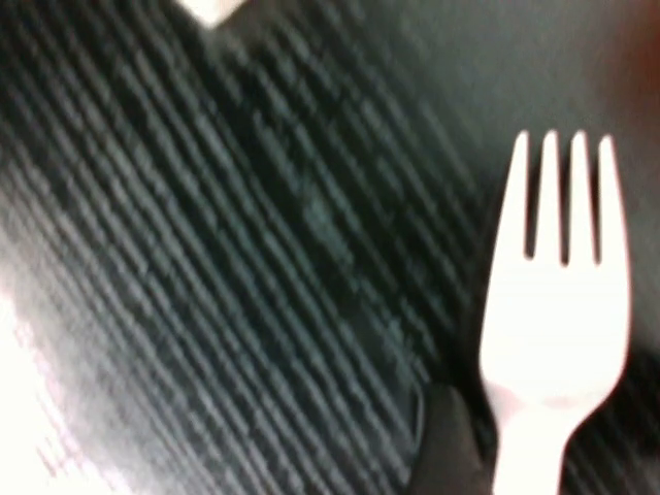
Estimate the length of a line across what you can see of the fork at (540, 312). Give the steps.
Physical span ≈ 2.7 cm
Edges: (485, 306), (630, 323)
Span in pixels = sqrt((630 - 485)^2 + (323 - 306)^2) = 146 px
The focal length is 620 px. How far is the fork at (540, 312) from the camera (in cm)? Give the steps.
Depth = focal length * physical span / span in pixels = 620 * 2.7 / 146 = 11.5 cm
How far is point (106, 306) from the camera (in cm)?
12.9
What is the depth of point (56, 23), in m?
0.123
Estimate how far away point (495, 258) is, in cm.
12.2
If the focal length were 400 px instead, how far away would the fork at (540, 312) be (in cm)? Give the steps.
Depth = focal length * physical span / span in pixels = 400 * 2.7 / 146 = 7.4 cm
